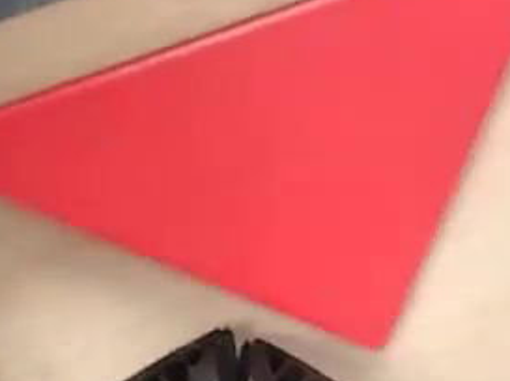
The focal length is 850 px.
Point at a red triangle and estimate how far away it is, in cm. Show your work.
Pixel: (264, 170)
Edge pixels: (229, 26), (339, 336)
Apparent size = sqrt((339 - 229)^2 + (336 - 26)^2) = 329 px
Actual size: about 4.9 cm
Depth = focal length * actual size / apparent size = 850 * 4.9 / 329 = 12.7 cm
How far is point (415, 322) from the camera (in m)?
0.137
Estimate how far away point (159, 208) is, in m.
0.121
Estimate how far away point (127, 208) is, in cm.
12.0
